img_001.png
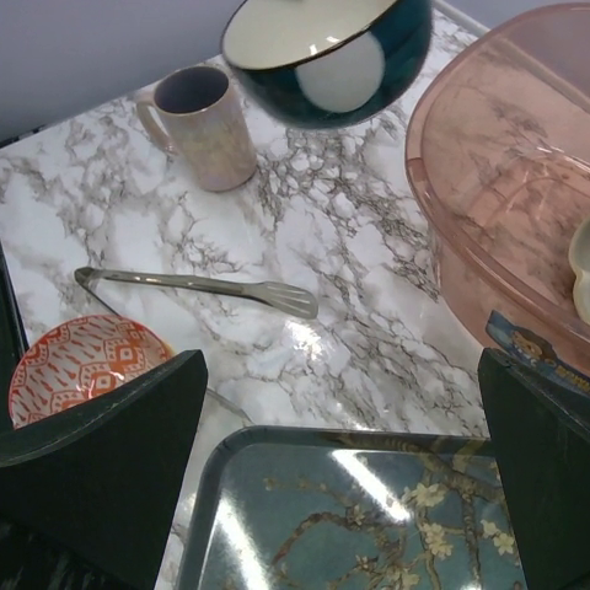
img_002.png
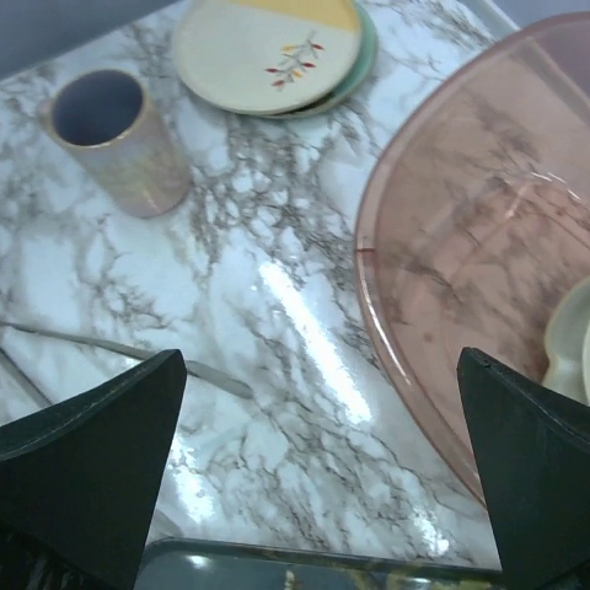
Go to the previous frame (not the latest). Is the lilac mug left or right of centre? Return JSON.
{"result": "left"}
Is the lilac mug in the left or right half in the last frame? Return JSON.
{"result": "left"}
